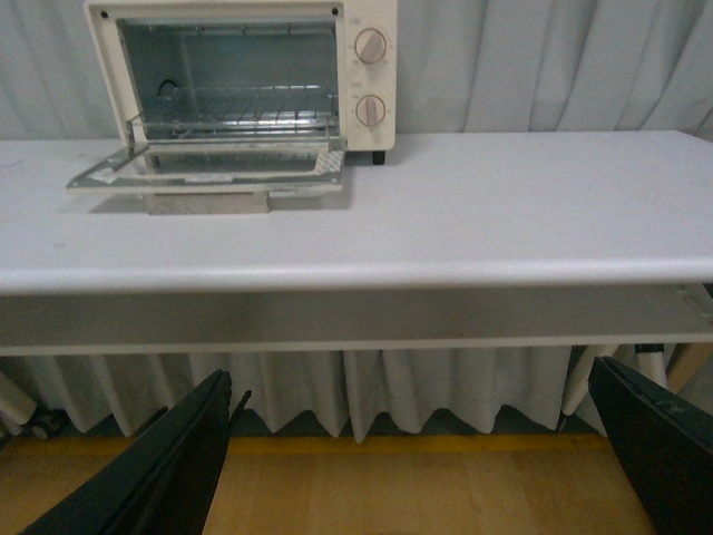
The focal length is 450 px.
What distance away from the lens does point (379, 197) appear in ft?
1.70

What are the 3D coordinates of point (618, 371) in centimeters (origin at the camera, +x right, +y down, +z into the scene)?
(5.4, 2.0, 9.1)

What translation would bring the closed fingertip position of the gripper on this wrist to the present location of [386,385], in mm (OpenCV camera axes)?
(54, 219, 854)

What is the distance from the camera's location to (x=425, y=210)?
498mm

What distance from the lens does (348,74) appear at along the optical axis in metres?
0.54

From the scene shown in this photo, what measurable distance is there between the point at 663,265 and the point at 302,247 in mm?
343

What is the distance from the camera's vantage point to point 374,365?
924mm

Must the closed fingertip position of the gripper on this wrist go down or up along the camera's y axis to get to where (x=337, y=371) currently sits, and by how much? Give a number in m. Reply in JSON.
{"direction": "down", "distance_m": 0.183}

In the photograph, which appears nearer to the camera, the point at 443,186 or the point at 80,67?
the point at 443,186

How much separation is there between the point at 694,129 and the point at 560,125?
0.22 meters

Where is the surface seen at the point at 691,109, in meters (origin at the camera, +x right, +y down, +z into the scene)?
(0.556, -0.271, 0.731)

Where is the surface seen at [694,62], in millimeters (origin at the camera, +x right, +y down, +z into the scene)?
(528, -328, 688)

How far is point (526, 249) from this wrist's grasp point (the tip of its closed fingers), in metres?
0.37

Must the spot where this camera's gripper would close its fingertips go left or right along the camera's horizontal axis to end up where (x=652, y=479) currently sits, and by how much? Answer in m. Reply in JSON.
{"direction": "right", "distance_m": 0.047}

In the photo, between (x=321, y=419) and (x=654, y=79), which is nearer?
(x=654, y=79)

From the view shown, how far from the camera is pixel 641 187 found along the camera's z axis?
1.843ft

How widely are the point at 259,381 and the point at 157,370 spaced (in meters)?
0.21

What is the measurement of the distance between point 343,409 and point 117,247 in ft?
2.20

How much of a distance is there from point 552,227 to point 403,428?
2.135 feet

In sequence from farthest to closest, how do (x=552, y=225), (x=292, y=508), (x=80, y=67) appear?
(x=292, y=508)
(x=80, y=67)
(x=552, y=225)

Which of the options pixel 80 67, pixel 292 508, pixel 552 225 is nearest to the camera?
pixel 552 225

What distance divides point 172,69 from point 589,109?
26.46 inches

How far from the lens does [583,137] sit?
0.76m

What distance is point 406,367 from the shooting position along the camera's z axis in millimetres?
916

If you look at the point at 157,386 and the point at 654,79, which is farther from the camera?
the point at 157,386

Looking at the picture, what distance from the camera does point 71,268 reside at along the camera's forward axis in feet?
1.31

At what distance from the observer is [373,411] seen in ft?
3.20
